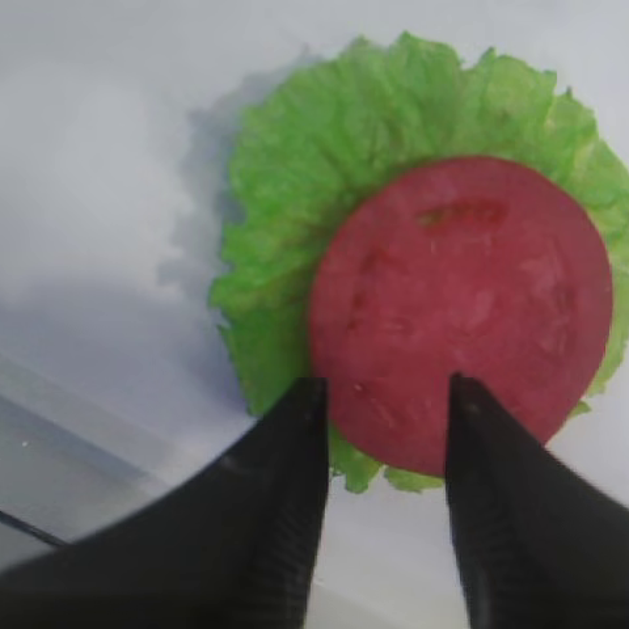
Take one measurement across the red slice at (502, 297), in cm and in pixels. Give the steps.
Real size ≈ 7.5 cm
Opposite edges: (314, 359), (608, 263)
Apparent size = √((608 − 314)² + (359 − 263)²) = 309 px
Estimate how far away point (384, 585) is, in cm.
19.9
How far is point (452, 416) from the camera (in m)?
0.11
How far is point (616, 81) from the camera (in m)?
0.19
